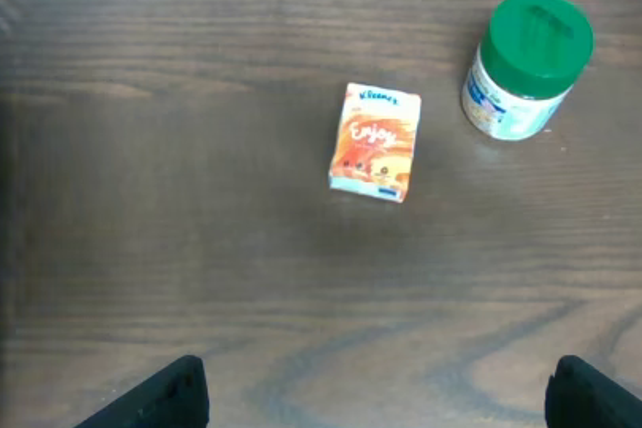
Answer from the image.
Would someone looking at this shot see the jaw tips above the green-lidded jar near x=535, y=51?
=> No.
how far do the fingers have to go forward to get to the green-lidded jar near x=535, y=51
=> I'd say 24.8 centimeters.
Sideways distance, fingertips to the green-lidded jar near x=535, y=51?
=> Close to 9.7 centimeters right.
